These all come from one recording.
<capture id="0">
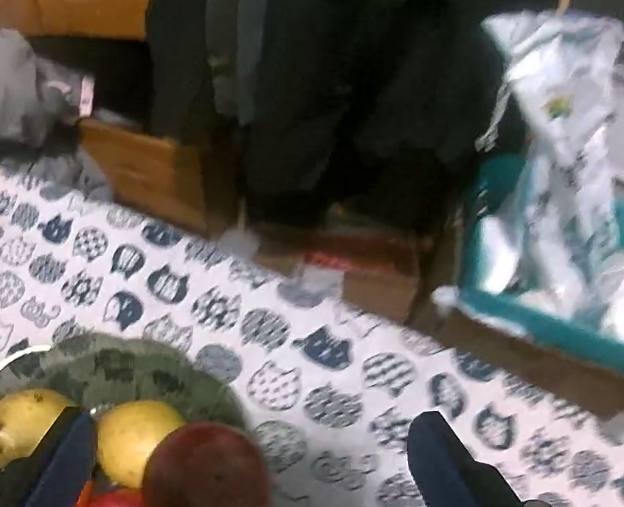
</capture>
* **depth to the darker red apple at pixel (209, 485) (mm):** 198
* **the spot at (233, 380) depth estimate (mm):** 341
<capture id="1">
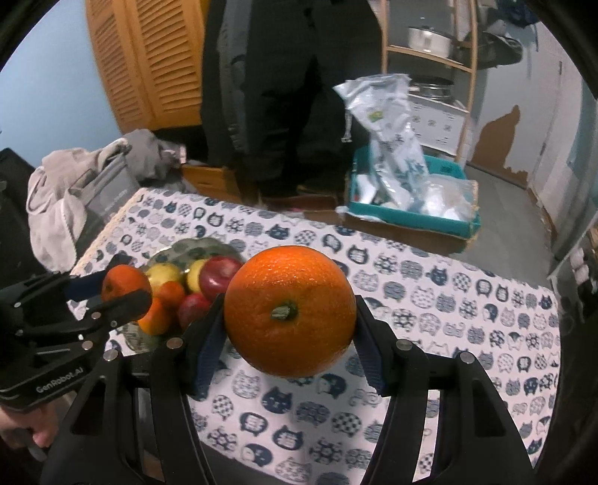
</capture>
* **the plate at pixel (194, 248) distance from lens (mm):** 448
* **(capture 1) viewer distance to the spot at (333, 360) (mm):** 84
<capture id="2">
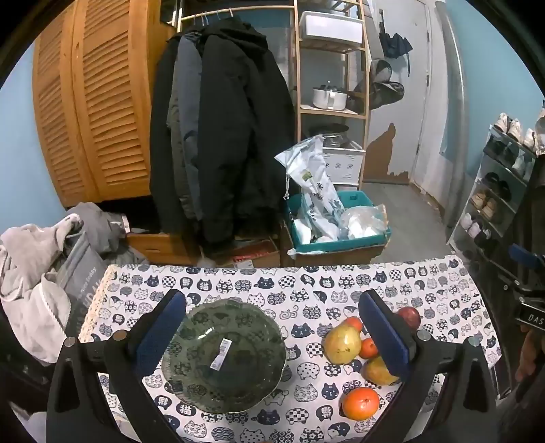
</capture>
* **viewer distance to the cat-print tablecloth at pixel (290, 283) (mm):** 478
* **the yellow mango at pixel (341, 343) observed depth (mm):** 313
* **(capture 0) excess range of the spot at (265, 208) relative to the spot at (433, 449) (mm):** 757
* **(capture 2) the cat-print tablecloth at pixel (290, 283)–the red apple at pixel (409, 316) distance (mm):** 292
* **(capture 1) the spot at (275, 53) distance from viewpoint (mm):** 405
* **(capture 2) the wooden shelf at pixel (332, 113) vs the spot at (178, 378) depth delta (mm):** 401
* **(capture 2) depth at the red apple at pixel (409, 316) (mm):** 350
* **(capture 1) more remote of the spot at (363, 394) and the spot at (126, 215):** spot at (126, 215)
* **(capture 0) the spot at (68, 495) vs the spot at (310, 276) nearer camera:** spot at (68, 495)
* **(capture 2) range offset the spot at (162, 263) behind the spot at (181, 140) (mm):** 422
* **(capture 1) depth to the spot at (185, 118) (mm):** 727
